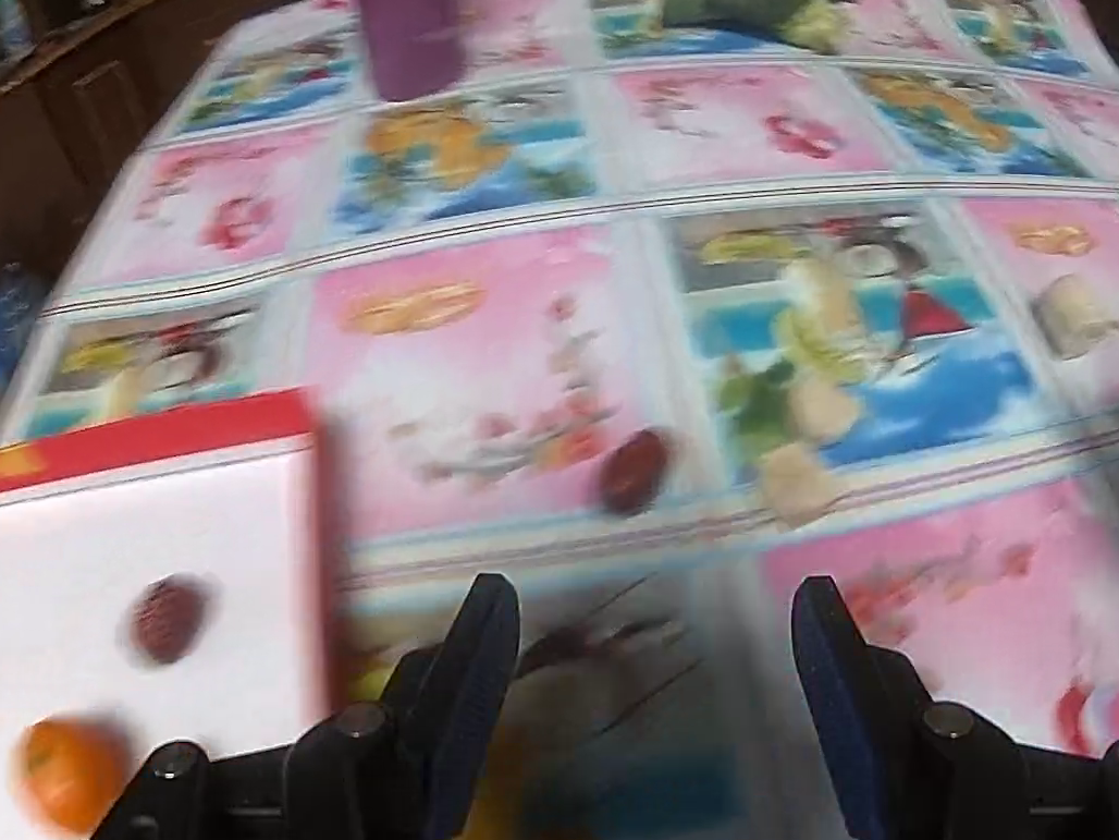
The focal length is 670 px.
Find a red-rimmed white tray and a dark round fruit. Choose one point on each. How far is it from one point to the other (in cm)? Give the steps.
Red-rimmed white tray: pixel (169, 498), depth: about 18.5 cm
Dark round fruit: pixel (635, 473), depth: about 20.0 cm
Gap across the image: about 16.1 cm
Depth gap = 20.0 - 18.5 = 1.5 cm
Total distance = sqrt(gap across the image^2 + depth gap^2) = sqrt(16.1^2 + 1.5^2) = 16.2 cm
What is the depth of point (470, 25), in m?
0.411
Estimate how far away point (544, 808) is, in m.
0.145
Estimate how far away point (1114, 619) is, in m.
0.171
